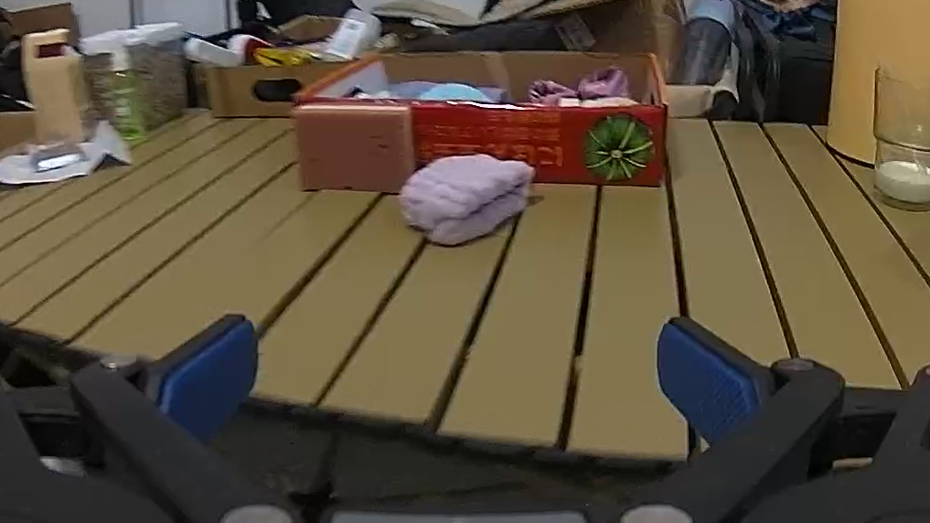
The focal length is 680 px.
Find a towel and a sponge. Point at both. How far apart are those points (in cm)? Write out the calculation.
Towel: pixel (465, 196), depth: about 46.6 cm
Sponge: pixel (356, 145), depth: about 55.1 cm
Offset across the image: about 9.6 cm
Depth offset = 55.1 - 46.6 = 8.5 cm
Total distance = sqrt(offset across the image^2 + depth offset^2) = sqrt(9.6^2 + 8.5^2) = 12.8 cm
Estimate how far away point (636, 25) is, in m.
0.883
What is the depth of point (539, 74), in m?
0.748
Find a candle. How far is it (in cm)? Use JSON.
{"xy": [913, 150], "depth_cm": 46.1}
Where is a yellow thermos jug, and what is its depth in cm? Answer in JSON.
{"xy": [903, 8], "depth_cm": 50.2}
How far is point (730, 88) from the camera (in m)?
0.771
